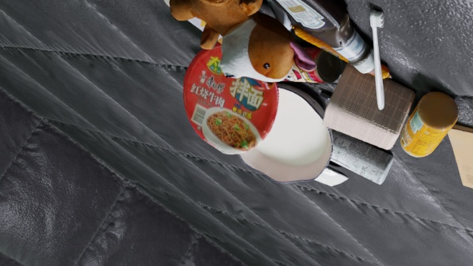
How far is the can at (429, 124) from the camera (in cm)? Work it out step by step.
Endpoints: (448, 94), (410, 155)
Real size ≈ 10.6 cm
Apparent size = √((448 − 410)² + (155 − 94)²) = 72 px
Focal length ≈ 730 px
Depth = focal length × real size ÷ apparent size = 730 × 10.6 ÷ 72 = 107.5 cm
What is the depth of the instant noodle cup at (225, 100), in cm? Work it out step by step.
Endpoints: (184, 75), (270, 131)
Real size ≈ 17.5 cm
Apparent size = √((270 − 184)² + (131 − 75)²) = 103 px
Depth = focal length × real size ÷ apparent size = 730 × 17.5 ÷ 103 = 124.0 cm
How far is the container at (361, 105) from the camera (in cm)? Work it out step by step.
Endpoints: (332, 93), (405, 121)
Real size ≈ 11.7 cm
Apparent size = √((405 − 332)² + (121 − 93)²) = 78 px
Depth = focal length × real size ÷ apparent size = 730 × 11.7 ÷ 78 = 109.5 cm
